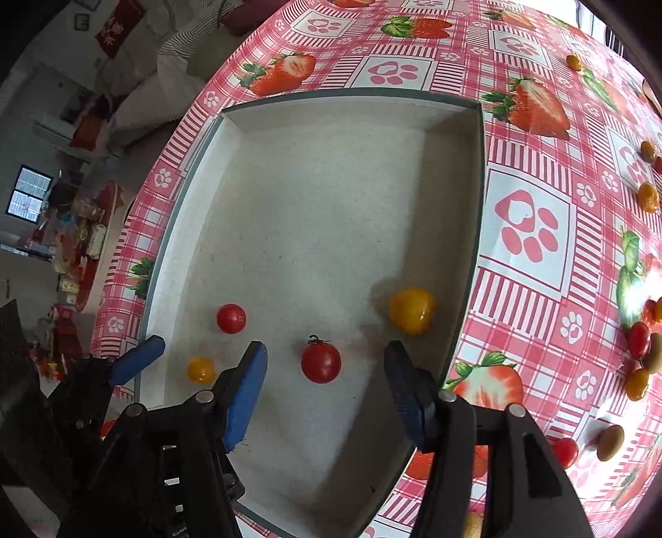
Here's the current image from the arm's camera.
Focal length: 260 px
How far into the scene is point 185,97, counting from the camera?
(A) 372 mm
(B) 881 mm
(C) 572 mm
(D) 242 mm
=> (B) 881 mm
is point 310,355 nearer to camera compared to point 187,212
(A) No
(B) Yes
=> (B) Yes
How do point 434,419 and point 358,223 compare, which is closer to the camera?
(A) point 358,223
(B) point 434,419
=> (B) point 434,419
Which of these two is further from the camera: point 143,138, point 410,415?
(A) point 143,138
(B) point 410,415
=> (A) point 143,138
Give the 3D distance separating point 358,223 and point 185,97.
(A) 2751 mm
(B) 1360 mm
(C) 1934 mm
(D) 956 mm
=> (B) 1360 mm
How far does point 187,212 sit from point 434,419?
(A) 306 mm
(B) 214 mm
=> (B) 214 mm
